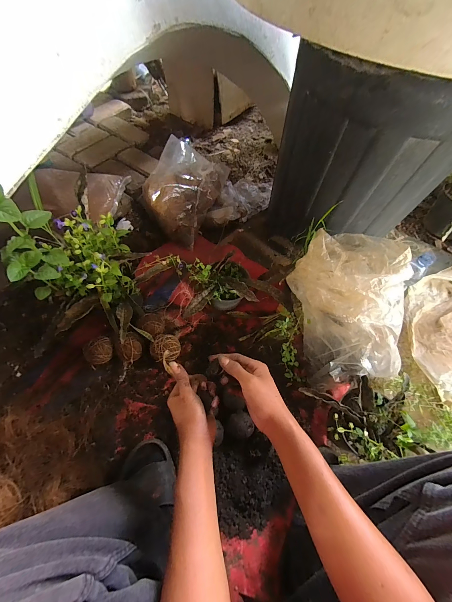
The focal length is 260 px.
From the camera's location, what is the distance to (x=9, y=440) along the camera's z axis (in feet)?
1.73

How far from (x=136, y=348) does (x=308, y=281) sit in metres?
0.45

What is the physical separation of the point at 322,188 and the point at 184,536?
68.8 cm

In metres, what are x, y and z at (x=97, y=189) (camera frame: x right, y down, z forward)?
(-0.410, -0.356, 0.813)

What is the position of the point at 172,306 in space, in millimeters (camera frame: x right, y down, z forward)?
(-157, 17, 752)

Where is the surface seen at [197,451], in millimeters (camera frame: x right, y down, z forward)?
(-39, 207, 350)

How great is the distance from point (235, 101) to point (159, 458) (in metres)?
1.44

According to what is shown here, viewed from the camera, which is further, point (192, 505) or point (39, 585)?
point (192, 505)

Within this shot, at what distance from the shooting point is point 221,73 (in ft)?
3.36

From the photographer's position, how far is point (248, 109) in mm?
1348

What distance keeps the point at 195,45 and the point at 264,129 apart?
458 millimetres

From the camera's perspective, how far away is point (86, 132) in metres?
1.06

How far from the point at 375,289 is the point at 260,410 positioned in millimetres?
324

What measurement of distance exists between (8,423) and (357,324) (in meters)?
0.75

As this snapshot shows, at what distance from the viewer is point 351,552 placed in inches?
10.39

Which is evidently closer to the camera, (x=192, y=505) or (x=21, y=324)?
(x=192, y=505)

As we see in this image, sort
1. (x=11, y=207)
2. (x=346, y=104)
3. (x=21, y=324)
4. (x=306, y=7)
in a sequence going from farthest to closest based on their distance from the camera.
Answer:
(x=21, y=324), (x=346, y=104), (x=11, y=207), (x=306, y=7)

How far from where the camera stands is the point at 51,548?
0.25 m

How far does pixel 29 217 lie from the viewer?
47.7cm

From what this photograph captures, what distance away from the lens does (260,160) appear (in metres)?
1.14

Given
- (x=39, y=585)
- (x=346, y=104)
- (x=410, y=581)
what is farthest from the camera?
(x=346, y=104)

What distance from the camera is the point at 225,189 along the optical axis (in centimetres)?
95.6

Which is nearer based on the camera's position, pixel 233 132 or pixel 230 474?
pixel 230 474
